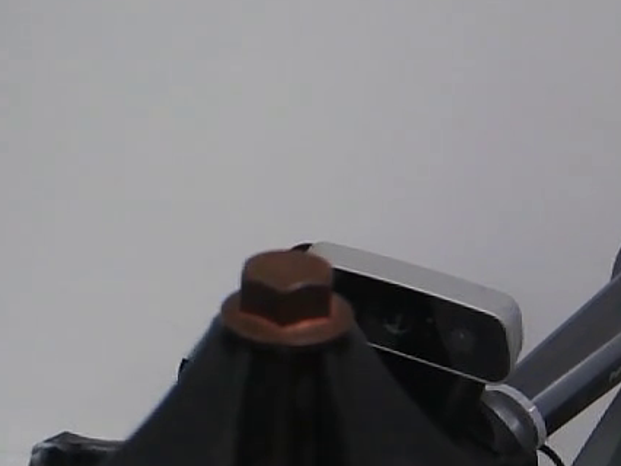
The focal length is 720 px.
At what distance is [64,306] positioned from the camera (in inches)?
26.06

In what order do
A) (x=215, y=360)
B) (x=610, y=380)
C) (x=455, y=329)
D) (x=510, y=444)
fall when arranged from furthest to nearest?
(x=610, y=380) → (x=510, y=444) → (x=455, y=329) → (x=215, y=360)

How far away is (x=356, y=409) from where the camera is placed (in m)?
0.089

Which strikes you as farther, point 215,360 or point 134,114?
point 134,114

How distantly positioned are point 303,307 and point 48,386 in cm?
65.6

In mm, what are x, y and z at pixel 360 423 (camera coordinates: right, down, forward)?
(6, 22, 86)

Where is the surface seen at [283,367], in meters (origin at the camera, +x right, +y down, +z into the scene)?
(-0.004, 0.018, 0.097)

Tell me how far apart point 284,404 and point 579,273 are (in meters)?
0.573

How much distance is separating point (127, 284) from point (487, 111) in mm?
347

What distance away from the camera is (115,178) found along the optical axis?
616 mm

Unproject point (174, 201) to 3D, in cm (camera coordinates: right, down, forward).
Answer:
(-11.9, -2.7, 62.0)

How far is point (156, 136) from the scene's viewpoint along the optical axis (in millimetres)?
600

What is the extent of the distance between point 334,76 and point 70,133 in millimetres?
231

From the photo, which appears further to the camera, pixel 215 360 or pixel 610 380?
pixel 610 380

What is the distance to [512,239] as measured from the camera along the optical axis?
0.617m

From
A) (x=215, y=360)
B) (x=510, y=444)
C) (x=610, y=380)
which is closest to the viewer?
(x=215, y=360)

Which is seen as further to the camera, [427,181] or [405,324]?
[427,181]

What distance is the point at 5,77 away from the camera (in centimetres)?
58.9

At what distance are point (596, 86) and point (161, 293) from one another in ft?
1.327

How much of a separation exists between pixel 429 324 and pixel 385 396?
136 mm

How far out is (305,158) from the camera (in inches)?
23.66

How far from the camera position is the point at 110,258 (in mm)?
643

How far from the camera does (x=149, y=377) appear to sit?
2.247ft
